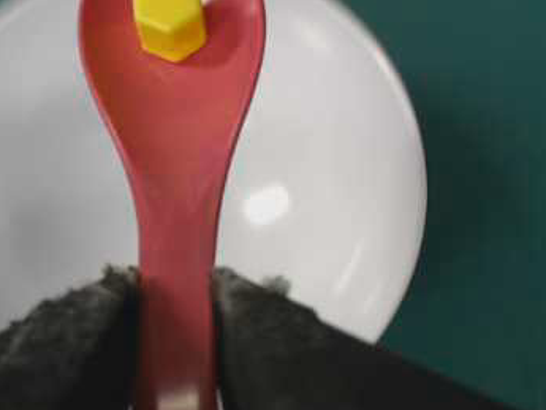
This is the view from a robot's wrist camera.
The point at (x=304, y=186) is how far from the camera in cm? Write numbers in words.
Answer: Thirty-four centimetres.
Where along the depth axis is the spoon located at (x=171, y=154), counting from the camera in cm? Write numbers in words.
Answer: Seventeen centimetres.
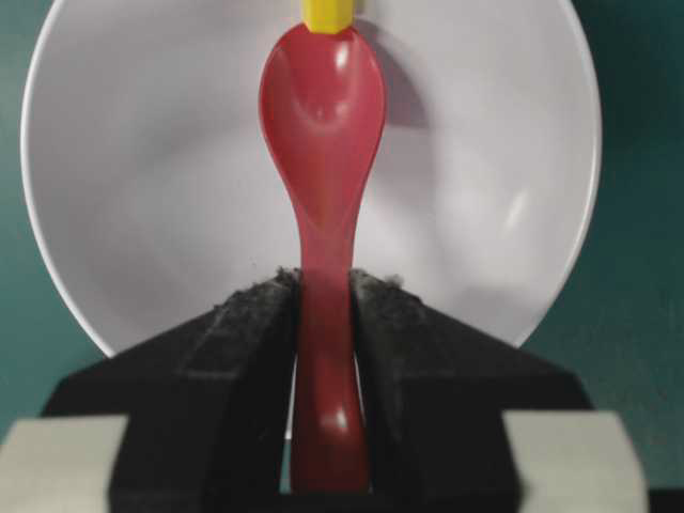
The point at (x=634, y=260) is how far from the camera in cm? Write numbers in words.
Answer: Twenty-three centimetres.
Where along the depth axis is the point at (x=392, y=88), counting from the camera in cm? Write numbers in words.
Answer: Twenty-two centimetres.
